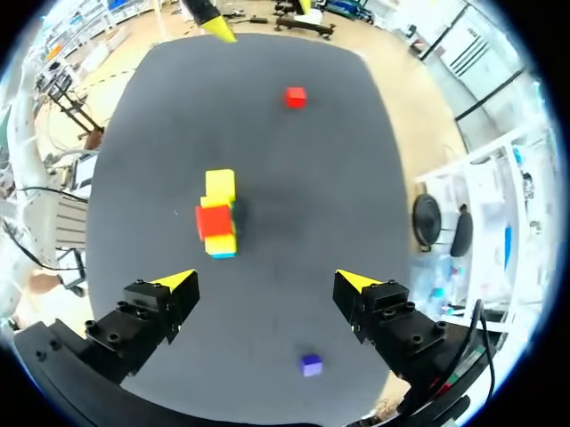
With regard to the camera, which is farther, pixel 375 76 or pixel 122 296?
pixel 375 76

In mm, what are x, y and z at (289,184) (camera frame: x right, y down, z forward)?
(27, -37, 305)

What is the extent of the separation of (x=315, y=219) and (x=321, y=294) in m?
0.13

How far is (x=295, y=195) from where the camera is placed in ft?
0.99

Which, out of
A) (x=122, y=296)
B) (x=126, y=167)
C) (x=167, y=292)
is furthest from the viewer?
(x=126, y=167)

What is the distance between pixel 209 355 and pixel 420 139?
2.12 m

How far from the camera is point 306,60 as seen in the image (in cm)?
37.0

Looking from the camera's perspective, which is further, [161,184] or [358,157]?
[358,157]

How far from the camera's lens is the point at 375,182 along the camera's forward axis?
332 millimetres

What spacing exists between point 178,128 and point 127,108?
0.577ft

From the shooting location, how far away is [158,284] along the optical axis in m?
0.07

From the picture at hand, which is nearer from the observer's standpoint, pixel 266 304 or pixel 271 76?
pixel 266 304

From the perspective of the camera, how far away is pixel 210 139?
0.30m

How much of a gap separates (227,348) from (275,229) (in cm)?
22.1

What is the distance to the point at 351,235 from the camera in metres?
0.31

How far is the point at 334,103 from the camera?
352mm

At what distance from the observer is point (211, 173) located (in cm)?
20.1

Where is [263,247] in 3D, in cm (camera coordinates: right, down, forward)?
(-1.5, 6.1, 28.2)

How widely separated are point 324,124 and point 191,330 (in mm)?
447

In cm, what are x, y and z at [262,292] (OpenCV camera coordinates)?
(-1.7, 13.1, 27.0)

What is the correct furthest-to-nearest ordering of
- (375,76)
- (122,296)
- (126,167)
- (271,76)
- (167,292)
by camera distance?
1. (375,76)
2. (271,76)
3. (126,167)
4. (122,296)
5. (167,292)

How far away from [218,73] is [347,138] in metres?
0.32

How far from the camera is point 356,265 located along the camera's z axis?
299 mm
